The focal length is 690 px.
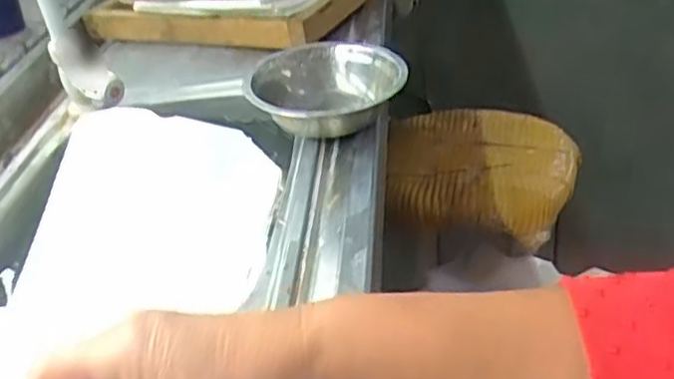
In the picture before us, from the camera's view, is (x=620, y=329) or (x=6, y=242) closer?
(x=620, y=329)

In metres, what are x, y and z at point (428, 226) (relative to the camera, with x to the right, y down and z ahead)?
(0.134, 0.055, 1.004)

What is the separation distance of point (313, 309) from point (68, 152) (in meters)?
0.51

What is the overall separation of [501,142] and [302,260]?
24.95 inches

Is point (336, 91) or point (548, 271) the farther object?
point (548, 271)

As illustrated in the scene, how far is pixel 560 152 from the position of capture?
1.07 meters

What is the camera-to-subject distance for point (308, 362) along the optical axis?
0.29 m

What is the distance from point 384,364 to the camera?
29.6 centimetres

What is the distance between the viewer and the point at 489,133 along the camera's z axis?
3.665 feet

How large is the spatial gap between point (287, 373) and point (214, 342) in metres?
0.03

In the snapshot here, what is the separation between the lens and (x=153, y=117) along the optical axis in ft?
2.44

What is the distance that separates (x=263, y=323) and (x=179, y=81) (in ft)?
2.28

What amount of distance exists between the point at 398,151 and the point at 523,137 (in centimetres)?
20.7

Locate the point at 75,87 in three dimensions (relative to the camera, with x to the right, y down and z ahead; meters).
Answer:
(-0.312, -0.122, 0.817)

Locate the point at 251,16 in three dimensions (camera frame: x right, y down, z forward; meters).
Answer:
(-0.114, -0.232, 0.919)

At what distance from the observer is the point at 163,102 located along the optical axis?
0.93 metres

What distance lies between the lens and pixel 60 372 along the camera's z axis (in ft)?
0.96

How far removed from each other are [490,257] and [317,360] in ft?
2.46

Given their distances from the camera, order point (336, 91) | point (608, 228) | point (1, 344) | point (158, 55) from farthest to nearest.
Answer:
point (608, 228) → point (158, 55) → point (336, 91) → point (1, 344)

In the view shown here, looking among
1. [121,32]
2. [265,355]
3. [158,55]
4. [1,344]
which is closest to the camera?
[265,355]

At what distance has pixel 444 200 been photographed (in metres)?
0.99

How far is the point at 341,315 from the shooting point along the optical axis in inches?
11.90

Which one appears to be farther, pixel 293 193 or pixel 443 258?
pixel 443 258
